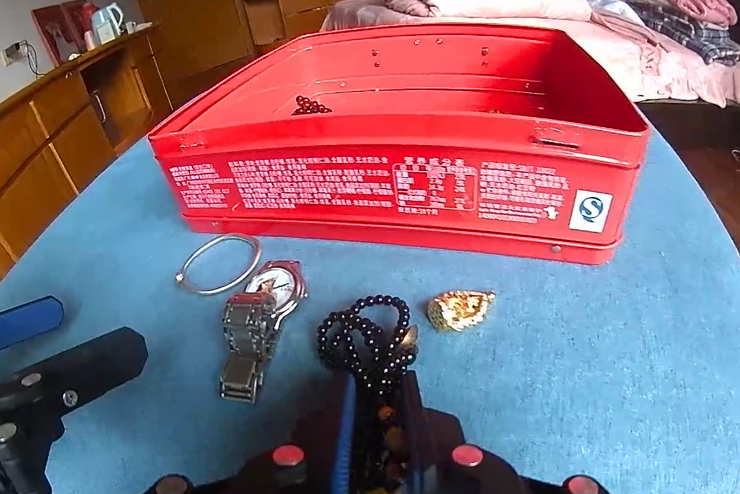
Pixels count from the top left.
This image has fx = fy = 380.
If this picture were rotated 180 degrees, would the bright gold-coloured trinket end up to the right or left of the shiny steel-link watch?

Left

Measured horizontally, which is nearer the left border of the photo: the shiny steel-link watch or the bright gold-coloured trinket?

The shiny steel-link watch

